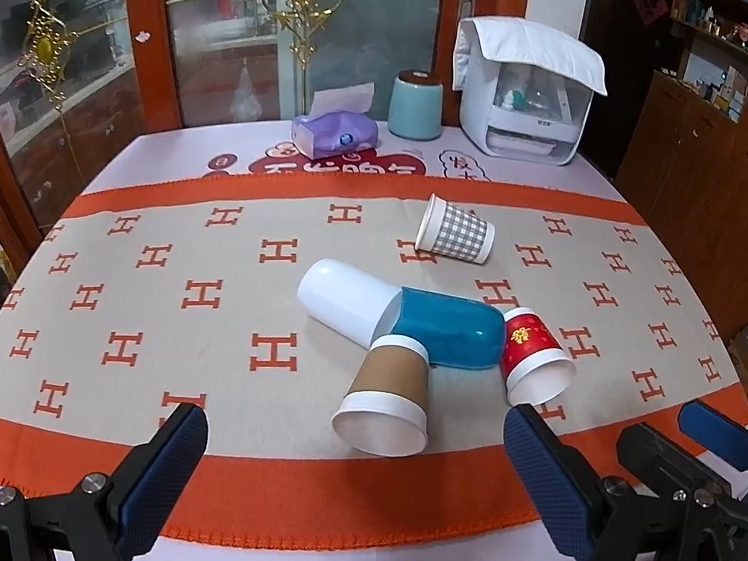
How about the grey checked cup seen at column 457, row 238, does it exceed 3 cm across? Answer yes or no.

yes

What's the range from the camera to the white appliance? (Unit: cm)

56.5

checking depth order, the teal canister or the blue plastic cup seen at column 448, row 328 nearer the camera?

blue plastic cup

The purple tissue pack or the brown paper cup seen at column 385, row 395: which one is farther away from the camera?

purple tissue pack

Camera distance of the white cup seen at column 347, row 298? (Unit: cm)

33.0

